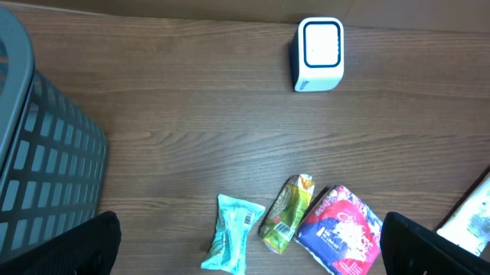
Q1. How far forward must the end effector still travel before its fingertips come level with the teal packet at pixel (240,213)? In centimetres, please. Answer in JSON.
A1. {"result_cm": 25.9}

Q2. Out of the green-yellow packet at pixel (292,203) and the grey basket at pixel (53,141), which is closer to the end effector? Answer in JSON.
A2. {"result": "grey basket"}

Q3. Is the teal packet at pixel (240,213) left or right of the robot hand? Answer in JSON.
A3. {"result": "left"}

